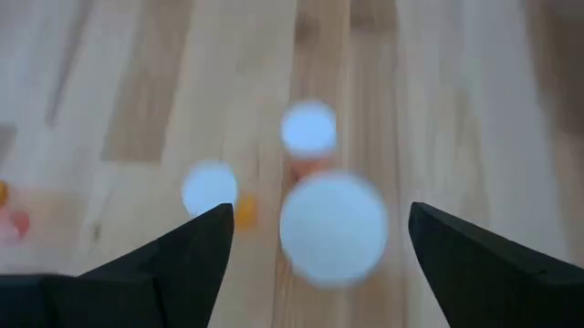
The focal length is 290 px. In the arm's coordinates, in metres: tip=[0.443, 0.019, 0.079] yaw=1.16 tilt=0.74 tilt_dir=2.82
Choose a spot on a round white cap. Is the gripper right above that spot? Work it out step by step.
Round white cap: pixel (210, 185)
Where the gripper would land: (323, 222)
Error right in the image ~ -0.051 m
Error up in the image ~ 0.018 m
Image right, in the arm's axes = (cos(yaw), sin(yaw)) = (cos(1.16), sin(1.16)) = (0.399, 0.917)
Image up, in the arm's axes = (-sin(yaw), cos(yaw)) = (-0.917, 0.399)
Move = error right * image right + error up * image up = -0.051 * (0.399, 0.917) + 0.018 * (-0.917, 0.399) = (-0.037, -0.040) m
Target = tip + move = (0.443, 0.019) + (-0.037, -0.040) = (0.406, -0.021) m
Distance to move = sqrt((-0.037)**2 + (-0.040)**2) = 0.054 m
Lined up (within 0.02 m)? 0.054 >= 0.02, so no
